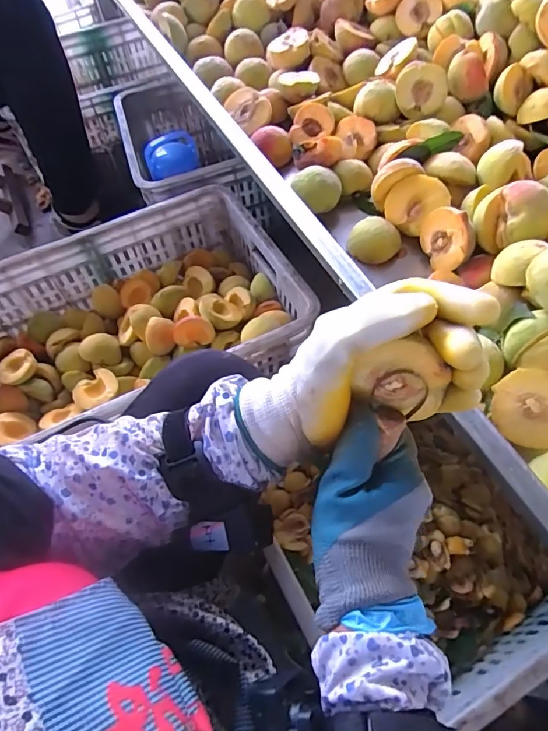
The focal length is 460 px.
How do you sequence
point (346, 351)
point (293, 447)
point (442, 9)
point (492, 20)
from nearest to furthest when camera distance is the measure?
point (346, 351), point (293, 447), point (492, 20), point (442, 9)

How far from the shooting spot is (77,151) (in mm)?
1026

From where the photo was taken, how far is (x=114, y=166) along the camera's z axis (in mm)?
1082

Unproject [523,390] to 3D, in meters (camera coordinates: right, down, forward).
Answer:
(0.204, 0.021, 0.375)

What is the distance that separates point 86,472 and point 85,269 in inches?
22.66

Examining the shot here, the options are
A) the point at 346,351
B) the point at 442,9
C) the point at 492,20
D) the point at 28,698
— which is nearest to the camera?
the point at 28,698

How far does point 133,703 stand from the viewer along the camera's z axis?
0.745 feet

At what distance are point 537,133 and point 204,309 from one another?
1.621 ft

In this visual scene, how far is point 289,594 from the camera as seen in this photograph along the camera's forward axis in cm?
44.7

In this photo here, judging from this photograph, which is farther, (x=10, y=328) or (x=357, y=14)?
(x=10, y=328)

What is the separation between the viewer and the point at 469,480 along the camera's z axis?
67.6cm

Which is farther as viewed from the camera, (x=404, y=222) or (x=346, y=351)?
(x=404, y=222)

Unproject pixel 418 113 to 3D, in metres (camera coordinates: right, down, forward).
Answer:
(0.182, -0.318, 0.581)

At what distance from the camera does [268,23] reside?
760 mm

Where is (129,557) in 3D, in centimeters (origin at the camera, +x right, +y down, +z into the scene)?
(-11.0, 14.6, 35.0)

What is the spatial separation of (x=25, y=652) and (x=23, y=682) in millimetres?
13

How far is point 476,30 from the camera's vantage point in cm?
61.4

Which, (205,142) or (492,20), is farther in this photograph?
(205,142)

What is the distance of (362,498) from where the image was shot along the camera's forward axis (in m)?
0.28

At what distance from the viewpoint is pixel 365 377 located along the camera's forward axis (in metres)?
0.30

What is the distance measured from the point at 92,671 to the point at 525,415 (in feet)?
1.14

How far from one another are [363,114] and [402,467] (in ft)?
1.60

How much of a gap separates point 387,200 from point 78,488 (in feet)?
1.40
